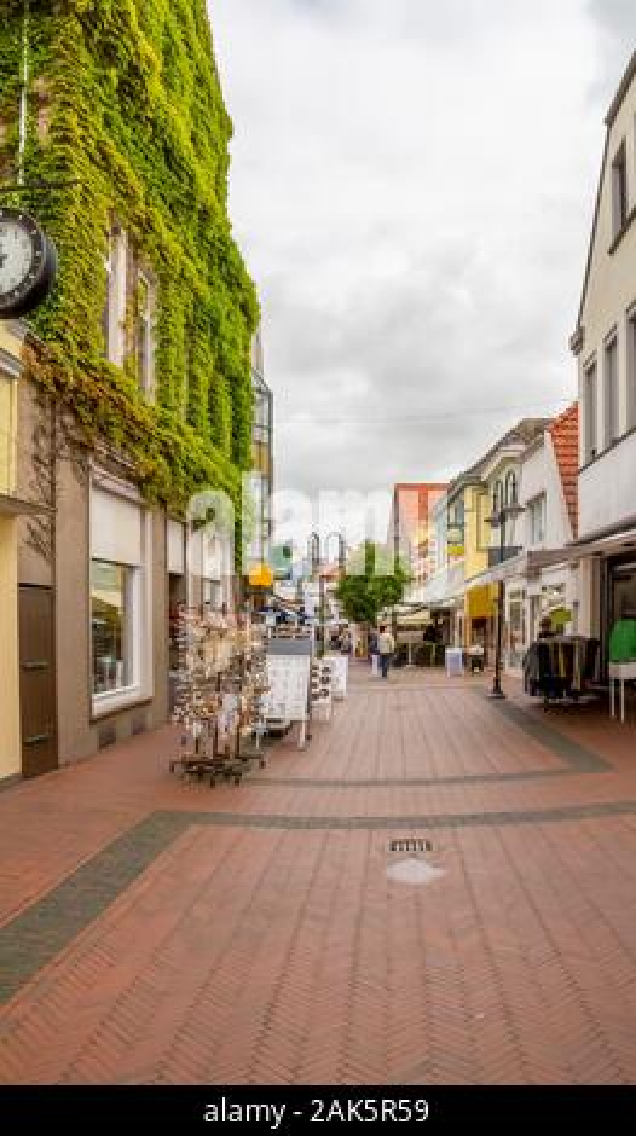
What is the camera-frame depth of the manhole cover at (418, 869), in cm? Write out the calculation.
Edge pixels: (387, 869), (443, 874)
Actual span across the line of sight ≈ 38.8 cm
Apparent span = √((443 - 387)² + (874 - 869)²) = 56 px
Focal length ≈ 930 px
Distance = focal length × actual span / apparent span = 930 × 38.8 / 56 = 644.4 cm
